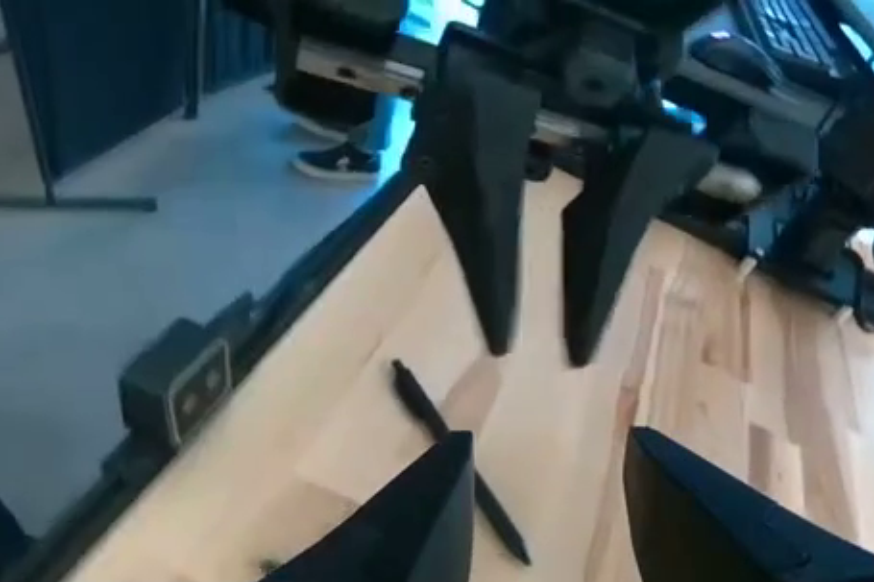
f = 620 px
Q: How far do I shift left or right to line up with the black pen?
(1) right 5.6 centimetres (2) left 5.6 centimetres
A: (2)
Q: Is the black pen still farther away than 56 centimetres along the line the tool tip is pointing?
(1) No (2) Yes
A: (1)
